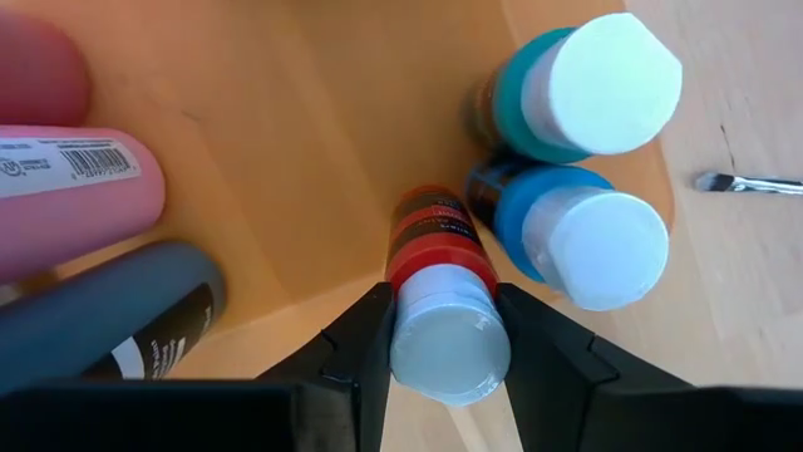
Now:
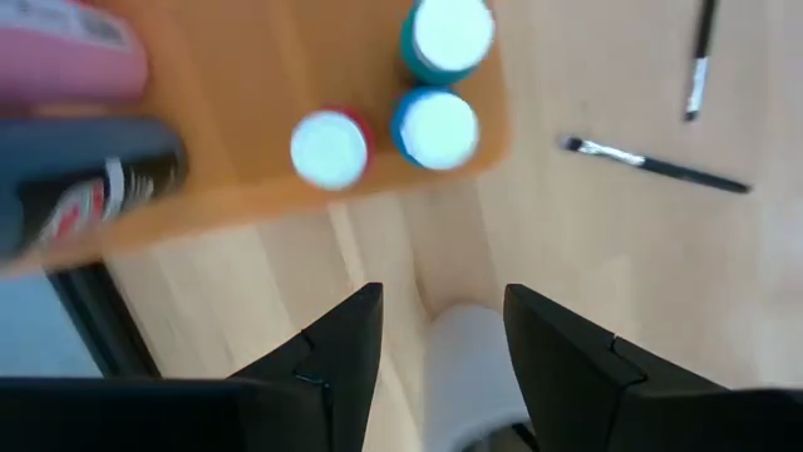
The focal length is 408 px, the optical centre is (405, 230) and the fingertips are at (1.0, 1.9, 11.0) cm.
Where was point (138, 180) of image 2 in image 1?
[164, 351]
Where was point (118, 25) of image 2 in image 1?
[117, 144]
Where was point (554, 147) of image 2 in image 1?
[690, 190]
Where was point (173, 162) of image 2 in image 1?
[208, 298]
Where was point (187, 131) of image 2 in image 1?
[221, 250]
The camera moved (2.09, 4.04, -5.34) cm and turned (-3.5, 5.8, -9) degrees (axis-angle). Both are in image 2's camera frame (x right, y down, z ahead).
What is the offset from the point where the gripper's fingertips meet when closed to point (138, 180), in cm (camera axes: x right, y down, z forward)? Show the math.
Match in image 1: (164, 351)
Lens distortion: small
Without the rotation = (164, 351) rotated by (3.5, -5.8, 9) degrees = (93, 287)
Shift in y = 287 - 180 = 107 px
Pixels from centre = 287 - 230 = 57 px
Depth = (focal length * move down - pixels from centre * move ahead) / shift = (408 * 4.04 - 57 * (-5.34)) / 107 = (1648.32 - (-304.38)) / 107 = 1952.7 / 107 = 18.2 cm
Right of the camera = (x - centre x) * depth / focal length = (138 - 405) * 18.2 / 408 = -11.9 cm
Down from the camera = (y - centre y) * depth / focal length = (180 - 230) * 18.2 / 408 = -2.2 cm
Offset = (right, down, depth) - fingertips = (-11.9, -2.2, 18.2) - (1.0, 1.9, 11.0) = (-12.9, -4.1, 7.2) cm
Between the fingers? no
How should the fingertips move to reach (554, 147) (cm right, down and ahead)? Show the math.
Match in image 1: (690, 190)
Lens distortion: small
Without the rotation = (690, 190) rotated by (3.5, -5.8, 9) degrees = (638, 208)
Shift in x = 638 - 554 = 84 px
Pixels from centre = 638 - 405 = 233 px
Depth = (focal length * move right - pixels from centre * move ahead) / shift = (408 * 2.09 - 233 * (-5.34)) / 84 = (852.72 - (-1244.22)) / 84 = 2096.94 / 84 = 25.0 cm
Right of the camera = (x - centre x) * depth / focal length = (554 - 405) * 25.0 / 408 = 9.1 cm
Down from the camera = (y - centre y) * depth / focal length = (147 - 230) * 25.0 / 408 = -5.1 cm
Offset = (right, down, depth) - fingertips = (9.1, -5.1, 25.0) - (1.0, 1.9, 11.0) = (8.1, -7.0, 14.0) cm
Between the fingers? no
